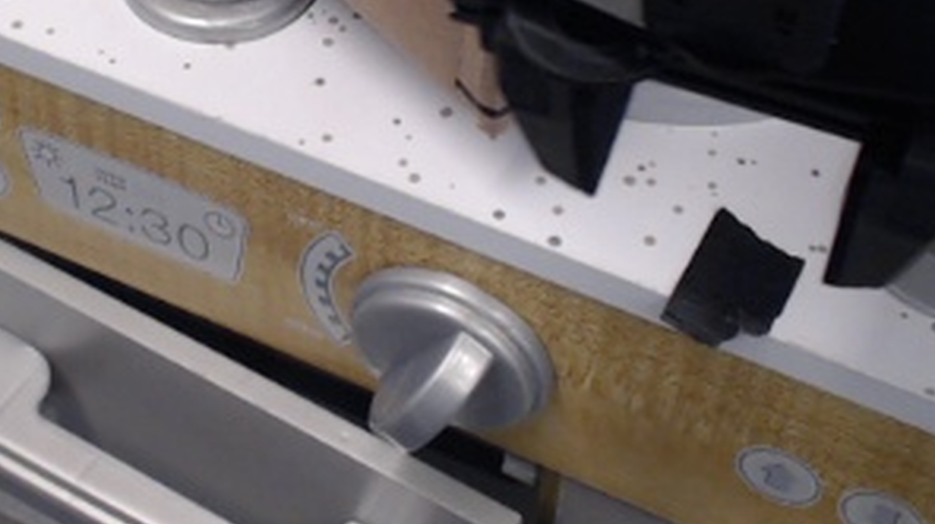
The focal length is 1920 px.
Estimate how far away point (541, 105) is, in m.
0.329
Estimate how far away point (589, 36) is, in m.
0.319
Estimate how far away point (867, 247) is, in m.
0.326
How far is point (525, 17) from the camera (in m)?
0.318
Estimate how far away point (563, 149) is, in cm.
34.2
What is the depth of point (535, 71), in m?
0.319
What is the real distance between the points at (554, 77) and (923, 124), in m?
0.059
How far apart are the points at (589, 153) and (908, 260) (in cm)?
6.0
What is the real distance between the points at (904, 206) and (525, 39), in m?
0.066
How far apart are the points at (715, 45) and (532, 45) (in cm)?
3.4
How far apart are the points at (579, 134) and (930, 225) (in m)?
0.061
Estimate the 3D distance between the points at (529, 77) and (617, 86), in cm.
4.2
